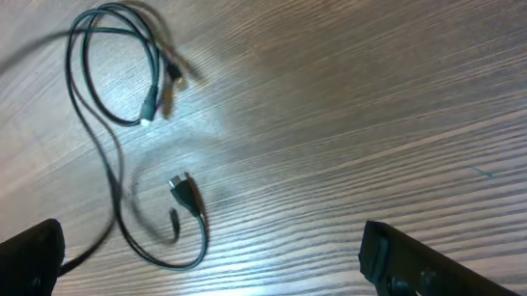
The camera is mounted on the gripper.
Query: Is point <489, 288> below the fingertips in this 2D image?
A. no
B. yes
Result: B
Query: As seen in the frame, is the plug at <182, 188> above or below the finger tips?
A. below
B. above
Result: B
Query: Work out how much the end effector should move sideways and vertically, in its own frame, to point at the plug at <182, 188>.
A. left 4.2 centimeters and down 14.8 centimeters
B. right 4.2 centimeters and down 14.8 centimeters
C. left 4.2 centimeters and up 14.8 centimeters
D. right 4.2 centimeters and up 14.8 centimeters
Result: A
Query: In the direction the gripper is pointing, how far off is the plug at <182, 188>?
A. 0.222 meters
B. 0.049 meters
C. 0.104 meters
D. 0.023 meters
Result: A
